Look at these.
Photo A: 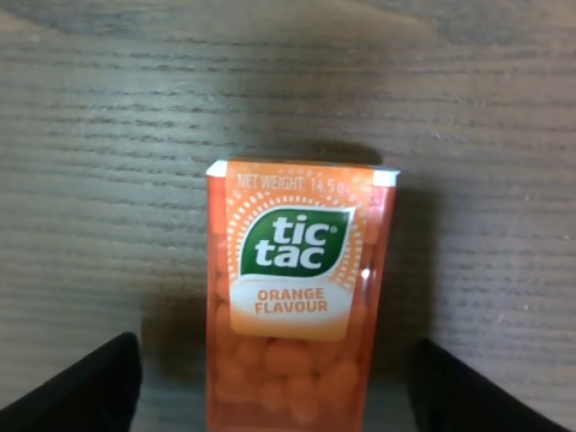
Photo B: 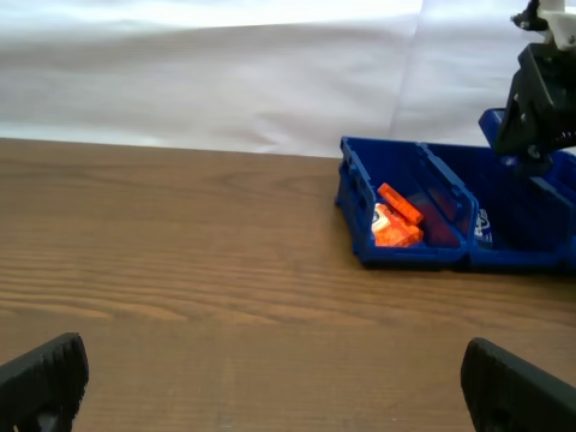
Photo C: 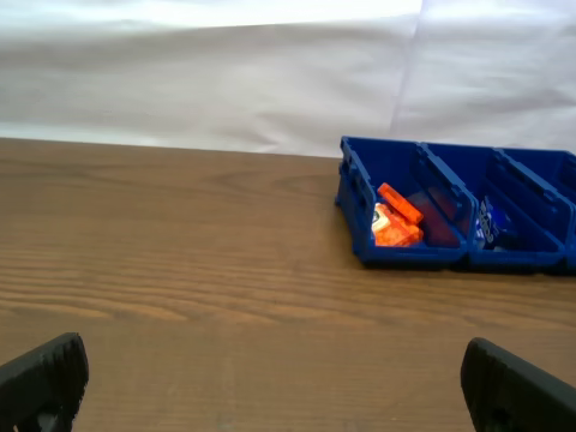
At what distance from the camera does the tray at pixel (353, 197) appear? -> 0.419 m
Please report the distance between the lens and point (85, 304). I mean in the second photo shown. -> 0.315 m
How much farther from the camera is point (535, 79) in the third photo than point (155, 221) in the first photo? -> 0.475 m
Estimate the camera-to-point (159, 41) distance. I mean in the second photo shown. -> 0.516 m
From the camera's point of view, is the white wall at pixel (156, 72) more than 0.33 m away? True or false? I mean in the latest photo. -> true
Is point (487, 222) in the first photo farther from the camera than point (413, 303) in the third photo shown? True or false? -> false
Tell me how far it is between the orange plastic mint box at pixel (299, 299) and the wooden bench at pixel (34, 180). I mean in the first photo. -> 0.071 m
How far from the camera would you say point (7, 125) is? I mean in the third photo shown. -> 0.563 m
